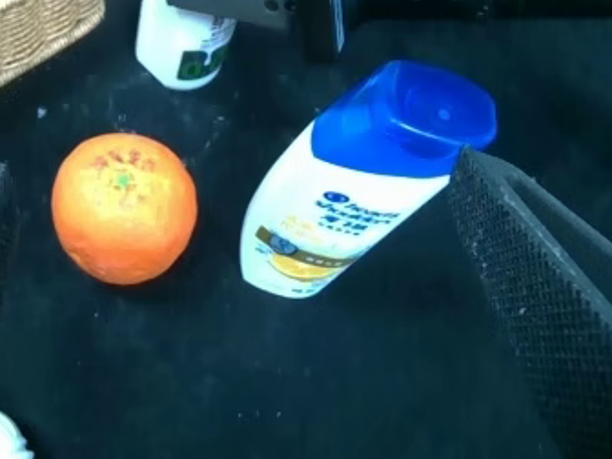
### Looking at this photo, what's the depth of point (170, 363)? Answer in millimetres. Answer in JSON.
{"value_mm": 300}

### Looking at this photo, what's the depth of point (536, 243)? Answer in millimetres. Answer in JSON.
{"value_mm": 106}

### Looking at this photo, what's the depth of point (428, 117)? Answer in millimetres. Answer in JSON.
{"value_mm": 202}

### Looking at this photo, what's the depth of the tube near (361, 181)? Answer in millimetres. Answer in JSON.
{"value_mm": 221}

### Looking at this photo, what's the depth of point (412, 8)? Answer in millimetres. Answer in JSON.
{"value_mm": 273}

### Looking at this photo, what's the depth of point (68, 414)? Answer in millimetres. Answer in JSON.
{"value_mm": 273}

